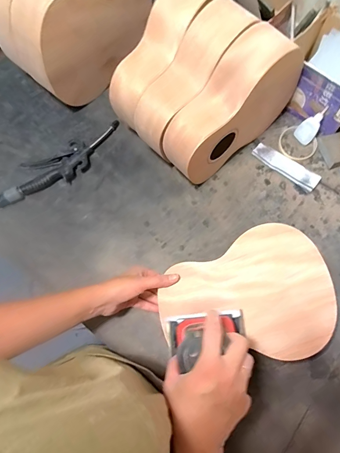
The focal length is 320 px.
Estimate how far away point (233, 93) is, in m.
0.561
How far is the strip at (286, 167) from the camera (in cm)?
69.5
